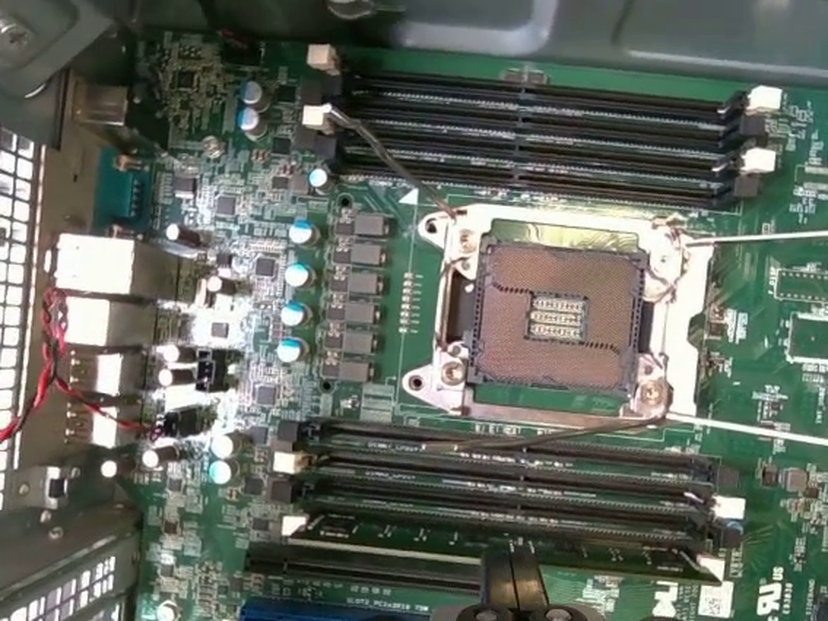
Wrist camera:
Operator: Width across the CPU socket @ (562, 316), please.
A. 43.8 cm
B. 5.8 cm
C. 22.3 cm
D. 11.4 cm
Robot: B.
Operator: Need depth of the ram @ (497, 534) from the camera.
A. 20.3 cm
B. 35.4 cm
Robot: A.
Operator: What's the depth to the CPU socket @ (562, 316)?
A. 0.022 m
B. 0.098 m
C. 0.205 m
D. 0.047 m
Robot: C.
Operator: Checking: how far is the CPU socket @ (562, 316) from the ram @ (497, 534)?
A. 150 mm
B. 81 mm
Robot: B.
